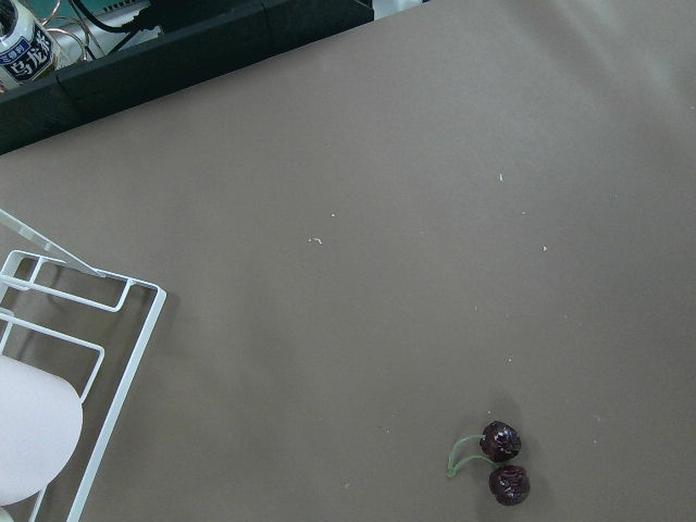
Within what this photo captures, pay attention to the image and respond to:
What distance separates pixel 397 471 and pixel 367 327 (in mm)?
104

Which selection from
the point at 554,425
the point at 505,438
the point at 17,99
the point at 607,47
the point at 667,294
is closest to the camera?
the point at 505,438

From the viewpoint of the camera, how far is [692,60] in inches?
18.42

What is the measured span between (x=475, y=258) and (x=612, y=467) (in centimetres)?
17.5

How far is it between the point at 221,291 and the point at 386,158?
0.180 metres

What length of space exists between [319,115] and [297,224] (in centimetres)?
10.8

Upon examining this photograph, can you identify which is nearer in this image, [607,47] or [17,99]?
[17,99]

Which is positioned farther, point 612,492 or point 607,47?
point 607,47

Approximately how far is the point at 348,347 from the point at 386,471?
0.091 metres

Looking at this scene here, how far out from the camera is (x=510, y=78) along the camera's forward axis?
0.465m

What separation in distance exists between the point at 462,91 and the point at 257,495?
0.375 metres

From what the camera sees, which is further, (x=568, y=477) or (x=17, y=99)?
(x=17, y=99)

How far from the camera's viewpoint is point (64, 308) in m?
0.399

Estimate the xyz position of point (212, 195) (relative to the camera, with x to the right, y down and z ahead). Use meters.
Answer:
(-0.116, -0.059, 0.431)

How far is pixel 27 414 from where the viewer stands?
0.254 meters

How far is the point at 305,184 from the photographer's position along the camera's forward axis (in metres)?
0.432

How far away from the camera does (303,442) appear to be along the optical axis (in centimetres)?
36.0

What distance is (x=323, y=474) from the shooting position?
0.352 meters

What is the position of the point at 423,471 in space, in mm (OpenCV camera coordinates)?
(52, 144, 351)

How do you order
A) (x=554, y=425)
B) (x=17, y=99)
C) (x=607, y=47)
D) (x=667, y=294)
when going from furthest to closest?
1. (x=607, y=47)
2. (x=17, y=99)
3. (x=667, y=294)
4. (x=554, y=425)

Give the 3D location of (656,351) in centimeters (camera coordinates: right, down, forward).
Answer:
(22.9, 6.5, 37.6)

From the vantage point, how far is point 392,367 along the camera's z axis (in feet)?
1.235

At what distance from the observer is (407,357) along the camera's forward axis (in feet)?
1.243
